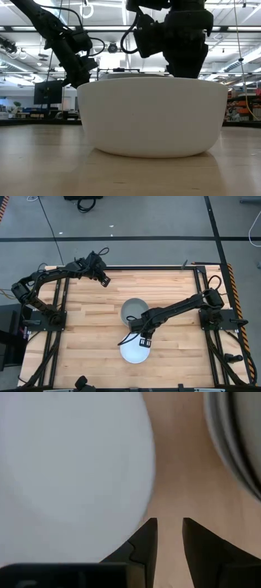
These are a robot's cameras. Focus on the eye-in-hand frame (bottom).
How far should the hand move laterally to line up with the white bowl at (62, 470)? In cm, please. Answer: Approximately 9.3 cm left.
How much further along its pointing direction must the tool tip go to reach the level of the white bowl at (62, 470)? In cm, please. Answer: I'd say 6.1 cm.
vertical distance from gripper axis to the white bowl at (62, 470) (tool frame)? In cm, please. Answer: A correction of 1.9 cm up.
